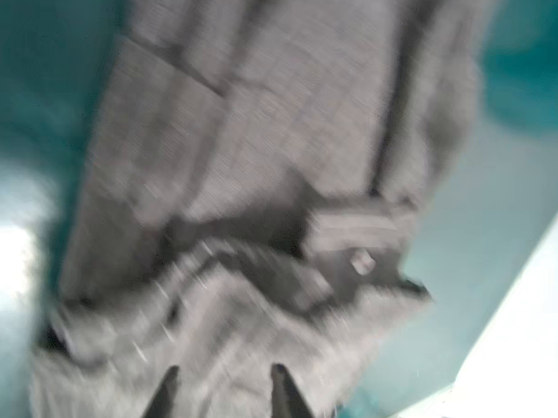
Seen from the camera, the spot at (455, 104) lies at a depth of 183 mm.
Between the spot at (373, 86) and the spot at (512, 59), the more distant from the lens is the spot at (512, 59).
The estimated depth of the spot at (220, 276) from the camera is 134 mm.
